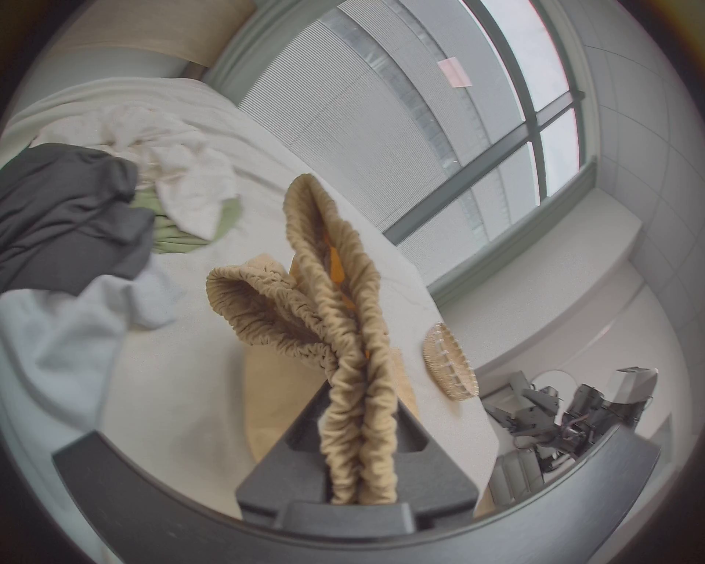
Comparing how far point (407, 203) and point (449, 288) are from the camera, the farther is point (449, 288).
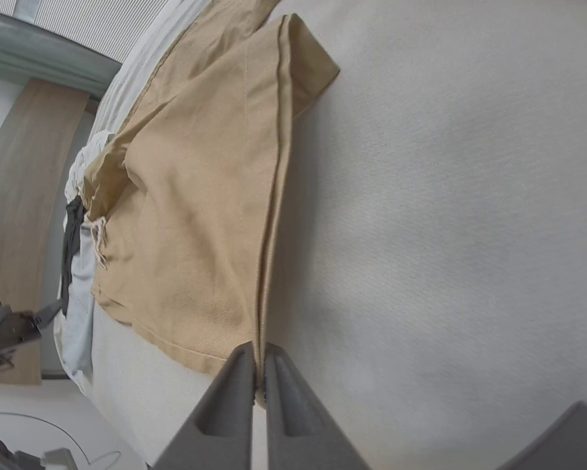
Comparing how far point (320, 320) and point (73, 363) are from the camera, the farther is point (73, 363).
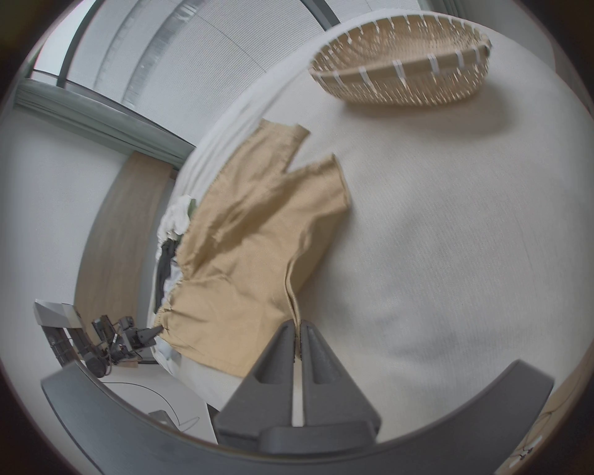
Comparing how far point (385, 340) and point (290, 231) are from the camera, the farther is point (290, 231).
